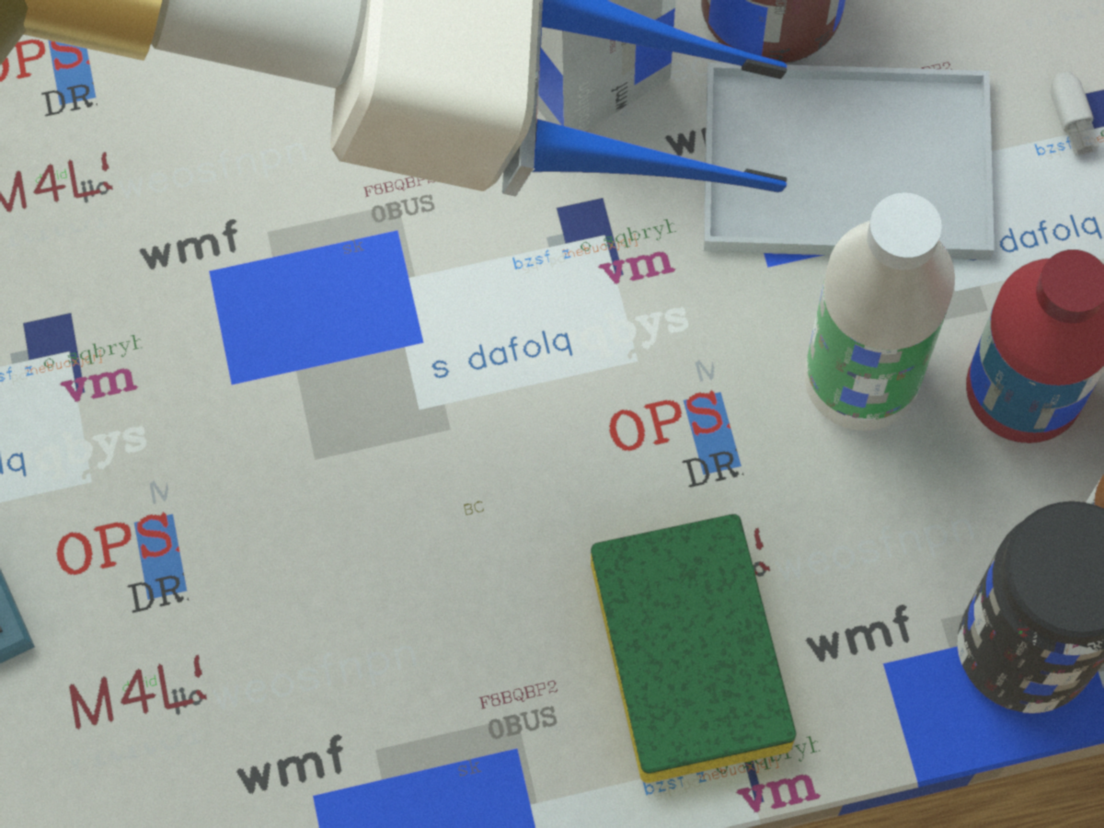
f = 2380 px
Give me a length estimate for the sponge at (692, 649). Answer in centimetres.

around 11.3 cm

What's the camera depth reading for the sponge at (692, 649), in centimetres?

around 108.6 cm

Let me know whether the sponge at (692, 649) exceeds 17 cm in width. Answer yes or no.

no

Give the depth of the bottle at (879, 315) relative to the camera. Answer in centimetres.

around 103.3 cm

